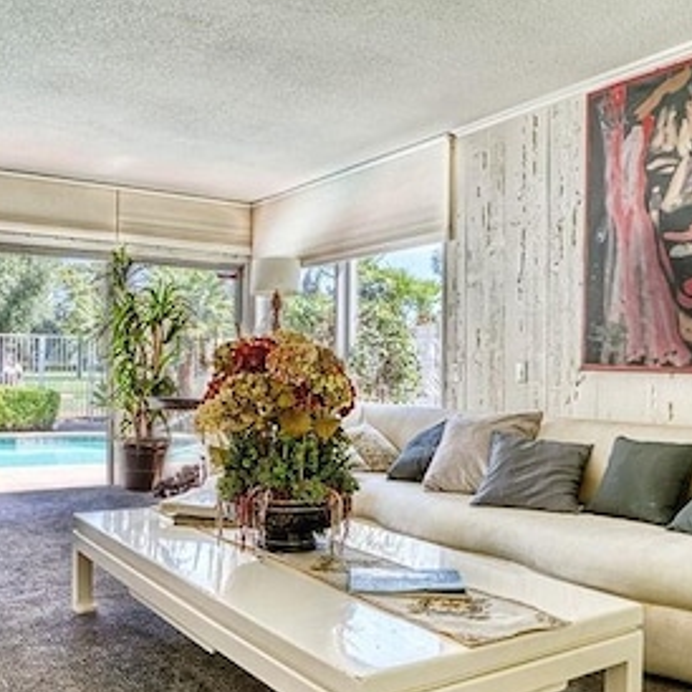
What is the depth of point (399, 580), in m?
2.184
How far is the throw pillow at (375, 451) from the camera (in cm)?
455.5
